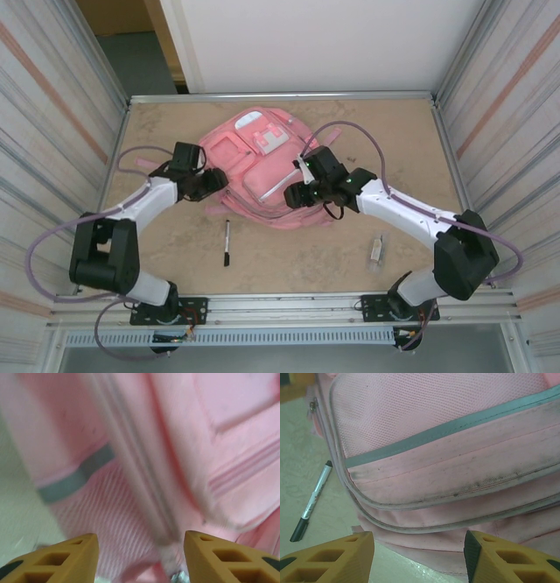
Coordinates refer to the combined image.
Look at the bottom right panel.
Prompt: Is the pen at pixel x=312, y=502 positioned to the left or right of the gripper in this frame? Return JSON.
Response: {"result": "left"}

Prompt: Tool tip moves 30 cm along its heading. Still short of the pen at pixel x=312, y=502 afterwards? Return JSON.
Response: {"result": false}

